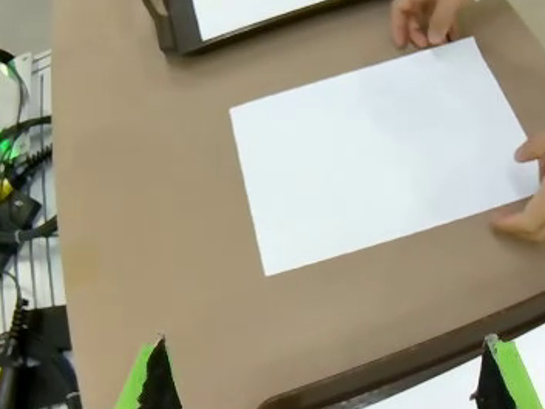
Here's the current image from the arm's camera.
camera depth of the spot at (405, 74) (cm) = 60
distance between the spot at (309, 162) and the spot at (287, 357) (cm) = 20
camera range to the spot at (284, 192) (cm) = 57
spatial distance the spot at (467, 65) to the spot at (206, 219) (cm) = 33
camera depth of the spot at (467, 65) (cm) = 59
the spot at (309, 162) range from camera (cm) = 57
farther from viewpoint the spot at (206, 219) vs the spot at (287, 357) = spot at (206, 219)
